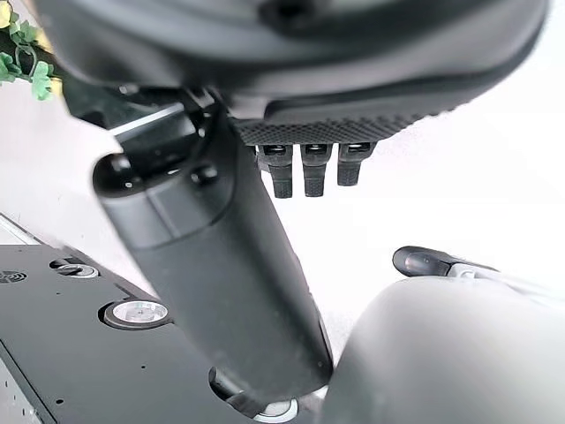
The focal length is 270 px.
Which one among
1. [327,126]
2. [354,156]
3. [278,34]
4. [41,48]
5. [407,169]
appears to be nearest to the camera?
[278,34]

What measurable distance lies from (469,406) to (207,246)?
10.5cm

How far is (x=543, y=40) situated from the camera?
0.454 m

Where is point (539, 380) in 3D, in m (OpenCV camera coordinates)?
(0.093, 0.057, 0.093)

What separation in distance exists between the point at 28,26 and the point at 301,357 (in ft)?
1.521

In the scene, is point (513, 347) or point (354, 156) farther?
point (354, 156)

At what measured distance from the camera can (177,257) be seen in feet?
0.210

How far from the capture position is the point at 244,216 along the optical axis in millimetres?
65

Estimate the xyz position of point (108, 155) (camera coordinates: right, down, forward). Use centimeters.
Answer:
(-4.1, -1.5, 6.4)

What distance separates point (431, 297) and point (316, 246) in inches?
21.68

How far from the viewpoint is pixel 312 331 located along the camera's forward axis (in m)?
0.091

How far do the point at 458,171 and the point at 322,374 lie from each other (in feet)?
1.819

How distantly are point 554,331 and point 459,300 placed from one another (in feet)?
0.127

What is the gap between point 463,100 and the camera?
2.43 inches

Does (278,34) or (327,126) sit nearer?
(278,34)

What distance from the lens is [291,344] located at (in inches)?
3.33

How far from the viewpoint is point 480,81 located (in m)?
0.054

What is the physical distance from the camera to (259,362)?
3.32 inches

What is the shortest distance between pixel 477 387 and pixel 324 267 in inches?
21.84

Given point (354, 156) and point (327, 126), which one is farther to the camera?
point (354, 156)

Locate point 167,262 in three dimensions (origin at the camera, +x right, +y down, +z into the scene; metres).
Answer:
(-0.027, 0.010, 0.064)

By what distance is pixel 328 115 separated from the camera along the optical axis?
6.4 cm

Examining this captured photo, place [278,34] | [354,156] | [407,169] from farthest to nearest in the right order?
1. [407,169]
2. [354,156]
3. [278,34]
